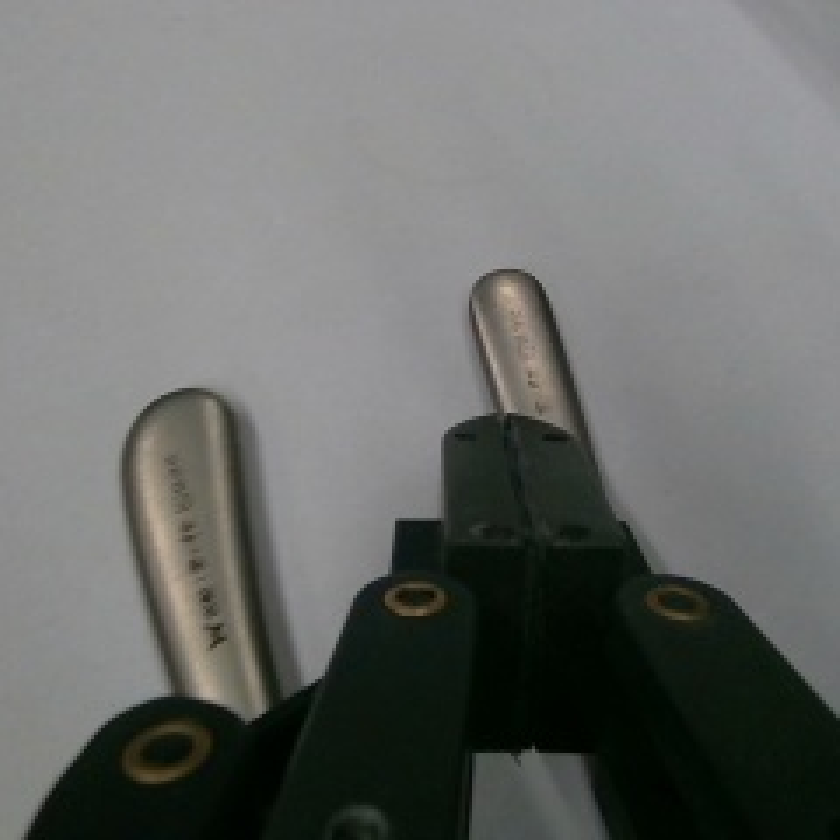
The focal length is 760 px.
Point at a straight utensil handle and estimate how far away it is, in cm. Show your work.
Pixel: (183, 463)
Edge pixels: (144, 567), (251, 549)
Span in pixels = sqrt((251 - 144)**2 + (567 - 549)**2) = 109 px
Physical span ~ 1.5 cm
Distance from the camera = focal length * physical span / span in pixels = 760 * 1.5 / 109 = 10.5 cm
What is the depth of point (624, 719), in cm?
6.9
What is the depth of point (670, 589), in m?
0.071
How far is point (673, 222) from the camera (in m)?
0.130
